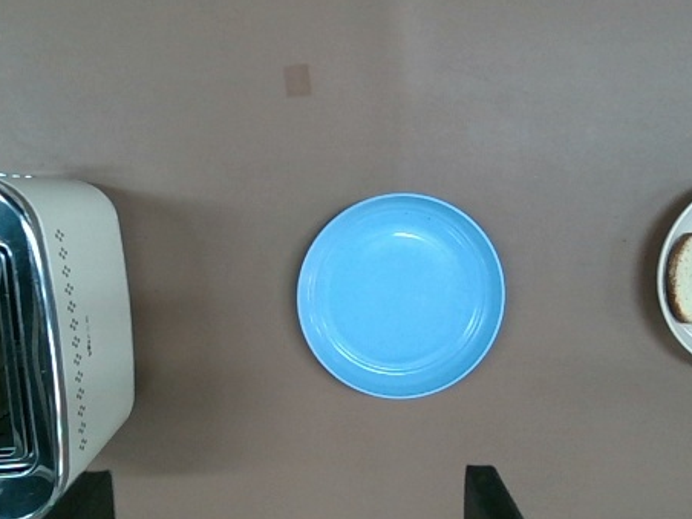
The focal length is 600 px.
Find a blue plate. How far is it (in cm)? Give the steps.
Pixel: (403, 293)
Edges: (297, 295), (504, 295)
Apparent span = 504 − 297 = 207 px
Real span ≈ 19.9 cm
Depth = focal length × real span ÷ apparent span = 600 × 19.9 ÷ 207 = 57.7 cm
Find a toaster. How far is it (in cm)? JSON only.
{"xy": [11, 259], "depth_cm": 39.5}
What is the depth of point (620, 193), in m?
0.584
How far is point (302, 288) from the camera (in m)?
0.561
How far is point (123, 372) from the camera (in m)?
0.533
